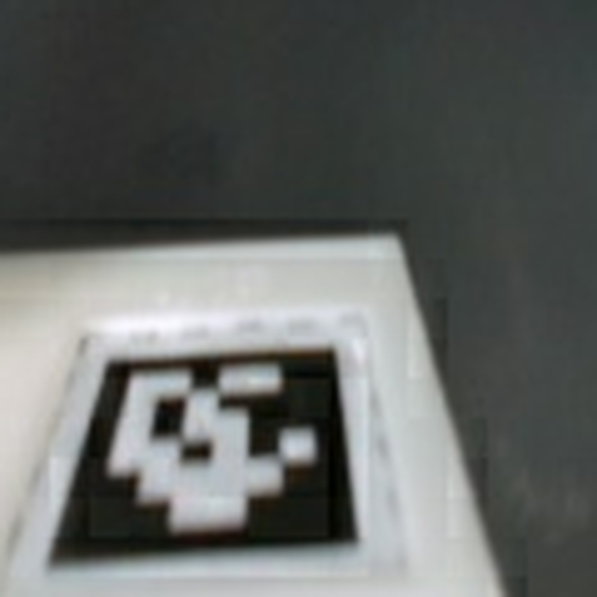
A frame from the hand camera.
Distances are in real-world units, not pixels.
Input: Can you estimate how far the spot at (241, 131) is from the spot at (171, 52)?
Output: Roughly 1.4 centimeters
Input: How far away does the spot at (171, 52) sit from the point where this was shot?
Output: Roughly 13.5 centimeters
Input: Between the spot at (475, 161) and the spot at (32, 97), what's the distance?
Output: Roughly 7.9 centimeters
